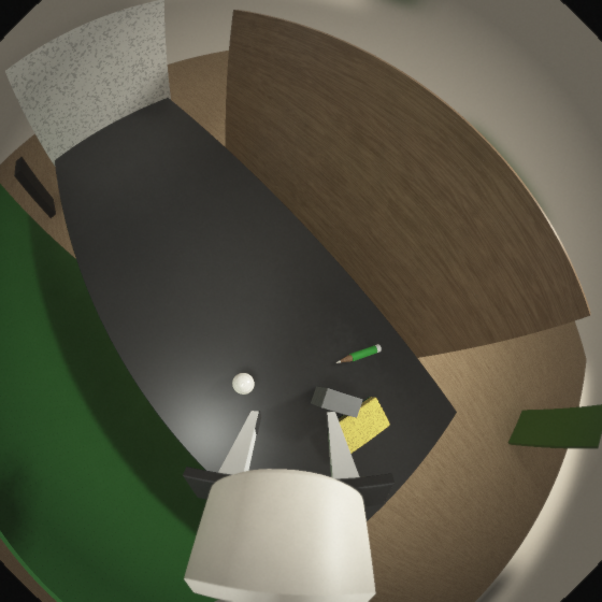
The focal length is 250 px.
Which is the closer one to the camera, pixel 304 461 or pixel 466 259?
pixel 304 461

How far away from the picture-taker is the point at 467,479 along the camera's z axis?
1.38 metres

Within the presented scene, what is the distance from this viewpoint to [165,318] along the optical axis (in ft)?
1.44

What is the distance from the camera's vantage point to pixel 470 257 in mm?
554

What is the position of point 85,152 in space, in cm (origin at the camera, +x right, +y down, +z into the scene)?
(-73.1, -50.5, 49.7)

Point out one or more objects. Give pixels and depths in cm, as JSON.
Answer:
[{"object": "box", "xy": [337, 401], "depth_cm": 39.7}, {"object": "marker", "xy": [361, 354], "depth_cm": 48.9}, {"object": "ball", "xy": [243, 383], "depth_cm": 40.2}, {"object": "sponge", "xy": [363, 424], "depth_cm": 43.5}]

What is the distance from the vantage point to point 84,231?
1.438 feet

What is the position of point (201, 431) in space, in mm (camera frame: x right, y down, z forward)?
(-186, 245, 393)

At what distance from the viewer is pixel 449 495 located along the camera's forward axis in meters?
1.31

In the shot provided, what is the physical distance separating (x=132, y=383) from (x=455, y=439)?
7.061ft

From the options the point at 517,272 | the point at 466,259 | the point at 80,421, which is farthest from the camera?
the point at 466,259

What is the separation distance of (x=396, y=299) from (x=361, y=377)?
0.52m

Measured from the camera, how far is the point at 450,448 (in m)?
1.44

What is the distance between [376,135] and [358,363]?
584 mm

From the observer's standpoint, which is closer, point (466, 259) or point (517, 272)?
point (517, 272)

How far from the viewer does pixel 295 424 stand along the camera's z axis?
436 mm

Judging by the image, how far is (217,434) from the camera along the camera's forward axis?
39.8 cm

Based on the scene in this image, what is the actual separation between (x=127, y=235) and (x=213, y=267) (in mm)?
238
